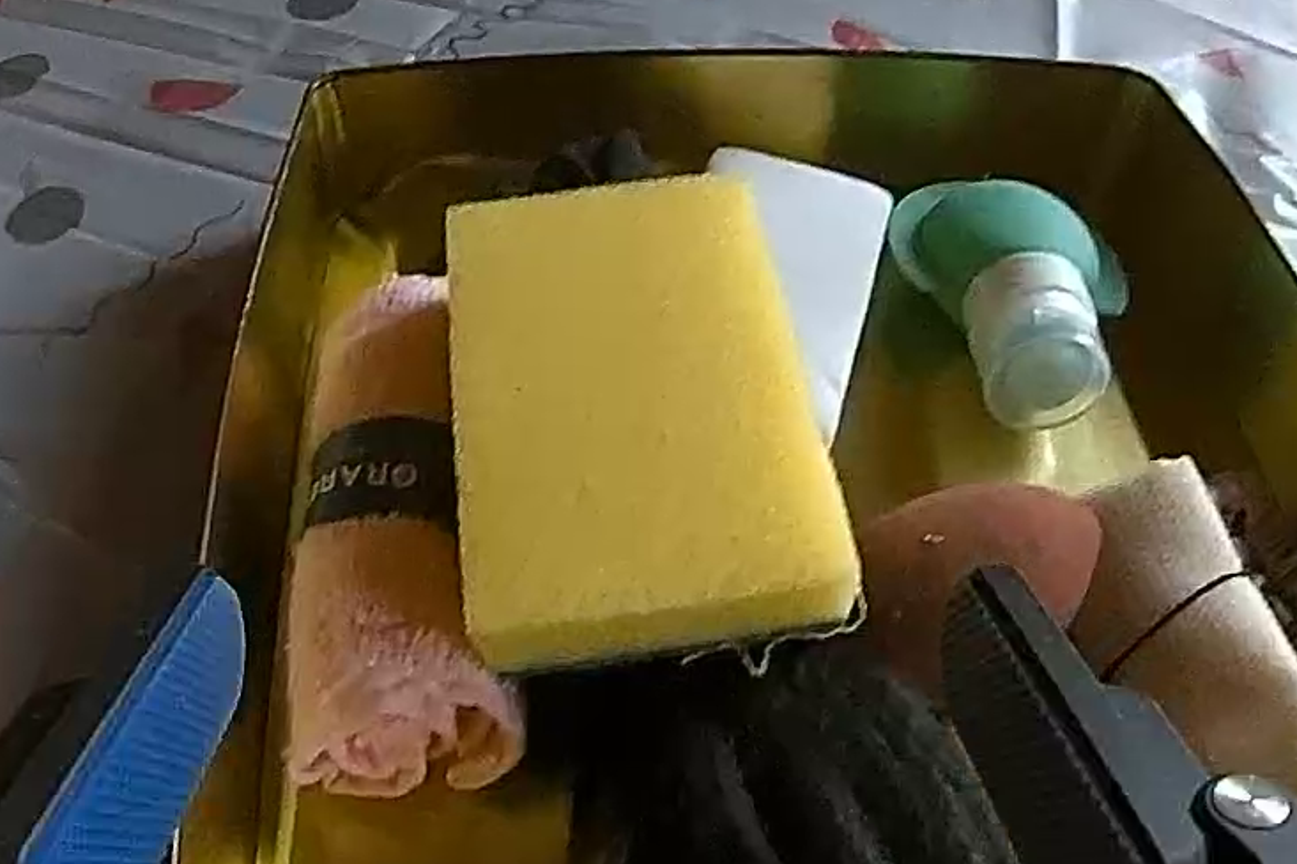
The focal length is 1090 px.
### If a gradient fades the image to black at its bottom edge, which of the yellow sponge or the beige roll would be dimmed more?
the beige roll

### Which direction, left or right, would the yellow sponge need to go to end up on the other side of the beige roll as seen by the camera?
right

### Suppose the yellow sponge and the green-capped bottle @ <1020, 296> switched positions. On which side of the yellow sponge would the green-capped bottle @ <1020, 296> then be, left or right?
left

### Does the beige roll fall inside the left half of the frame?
no

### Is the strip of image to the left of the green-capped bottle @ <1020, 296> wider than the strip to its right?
yes

